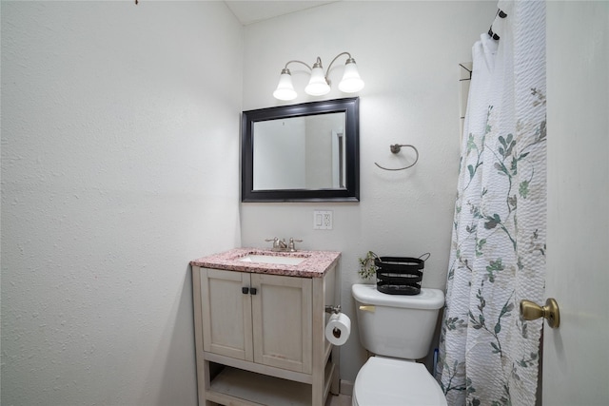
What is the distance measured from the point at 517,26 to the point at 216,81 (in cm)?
139

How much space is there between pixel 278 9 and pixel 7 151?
5.16 feet

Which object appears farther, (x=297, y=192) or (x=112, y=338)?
(x=297, y=192)

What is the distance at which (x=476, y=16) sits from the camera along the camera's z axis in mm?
1262

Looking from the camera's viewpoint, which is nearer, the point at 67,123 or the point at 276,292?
the point at 67,123

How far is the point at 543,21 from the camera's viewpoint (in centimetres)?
75

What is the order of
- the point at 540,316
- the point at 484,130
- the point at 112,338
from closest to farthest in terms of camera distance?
the point at 540,316 → the point at 112,338 → the point at 484,130

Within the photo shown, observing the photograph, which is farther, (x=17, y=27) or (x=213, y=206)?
(x=213, y=206)

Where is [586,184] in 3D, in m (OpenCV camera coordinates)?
(0.48, -0.03, 0.40)

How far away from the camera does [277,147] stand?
1.61 metres

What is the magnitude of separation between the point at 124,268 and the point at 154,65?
0.85 metres

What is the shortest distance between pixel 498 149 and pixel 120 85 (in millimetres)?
1491

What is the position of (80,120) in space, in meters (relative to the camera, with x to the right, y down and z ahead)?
(-0.72, -0.27, 0.76)

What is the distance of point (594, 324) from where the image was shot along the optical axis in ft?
1.20

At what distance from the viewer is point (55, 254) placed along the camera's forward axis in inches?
27.6

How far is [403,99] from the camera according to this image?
53.6 inches

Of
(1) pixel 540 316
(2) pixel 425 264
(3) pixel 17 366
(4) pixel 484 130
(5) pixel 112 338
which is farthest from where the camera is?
(2) pixel 425 264

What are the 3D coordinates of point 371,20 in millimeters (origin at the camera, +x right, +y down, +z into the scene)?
(403, -1097, 1416)

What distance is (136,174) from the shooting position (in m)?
0.93

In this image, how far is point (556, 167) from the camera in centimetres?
50

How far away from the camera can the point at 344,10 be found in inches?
57.4

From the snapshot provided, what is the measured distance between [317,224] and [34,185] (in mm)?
1195

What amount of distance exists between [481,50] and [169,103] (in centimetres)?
148
